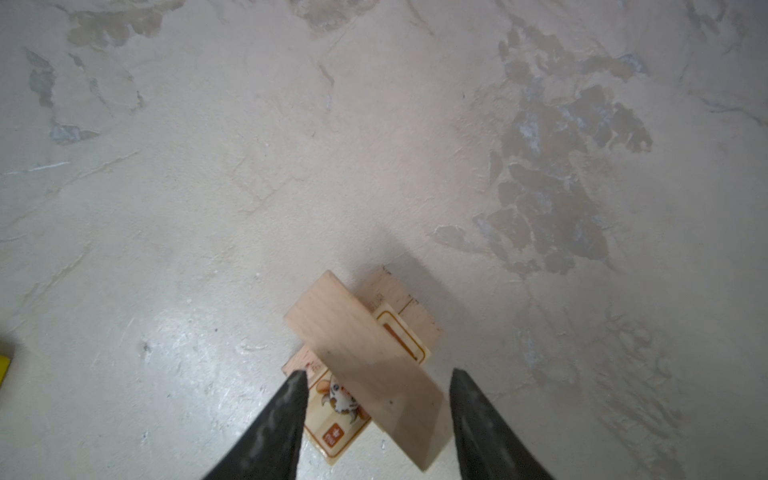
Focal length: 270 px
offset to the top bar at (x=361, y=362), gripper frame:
0.6 cm to the left, then 0.1 cm up, then 1.0 cm forward
